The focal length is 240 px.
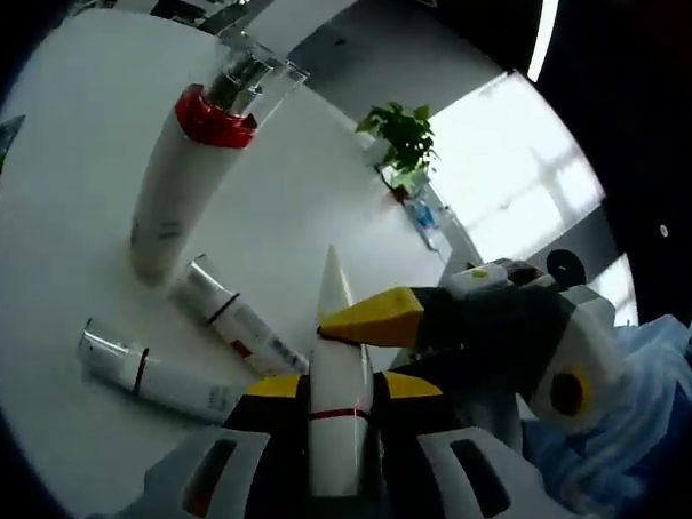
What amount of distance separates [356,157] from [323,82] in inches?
98.89

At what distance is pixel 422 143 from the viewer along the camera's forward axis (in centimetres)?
102.2

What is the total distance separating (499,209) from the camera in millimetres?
2051

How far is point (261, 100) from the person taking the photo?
83mm

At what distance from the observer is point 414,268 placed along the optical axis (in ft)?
2.112

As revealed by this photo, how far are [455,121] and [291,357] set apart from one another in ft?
8.897

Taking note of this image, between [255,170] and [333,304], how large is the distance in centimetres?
25.9

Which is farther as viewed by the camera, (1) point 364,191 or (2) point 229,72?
(1) point 364,191

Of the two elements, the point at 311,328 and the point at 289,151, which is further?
the point at 289,151

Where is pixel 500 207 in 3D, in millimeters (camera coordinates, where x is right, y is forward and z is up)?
(1548, 2042, 532)

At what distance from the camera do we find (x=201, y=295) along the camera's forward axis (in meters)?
0.145

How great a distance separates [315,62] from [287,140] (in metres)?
3.140

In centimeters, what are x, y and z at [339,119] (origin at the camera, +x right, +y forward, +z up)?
(-3.6, 111.7, 73.2)

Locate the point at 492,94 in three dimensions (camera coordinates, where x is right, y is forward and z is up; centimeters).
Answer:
(157.9, 180.8, 180.3)

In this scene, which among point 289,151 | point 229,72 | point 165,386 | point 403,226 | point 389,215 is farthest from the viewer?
point 403,226

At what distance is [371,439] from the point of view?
0.070 m

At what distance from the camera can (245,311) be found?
0.159 metres

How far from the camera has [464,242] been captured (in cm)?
226.2

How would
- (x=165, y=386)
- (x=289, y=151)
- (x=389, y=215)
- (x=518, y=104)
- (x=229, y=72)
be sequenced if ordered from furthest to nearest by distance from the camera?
(x=518, y=104) > (x=389, y=215) > (x=289, y=151) > (x=165, y=386) > (x=229, y=72)

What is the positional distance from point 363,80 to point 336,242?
287.7 centimetres

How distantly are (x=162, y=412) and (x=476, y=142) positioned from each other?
2741 millimetres

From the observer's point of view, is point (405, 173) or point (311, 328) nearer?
point (311, 328)

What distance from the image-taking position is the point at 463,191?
218.9 cm
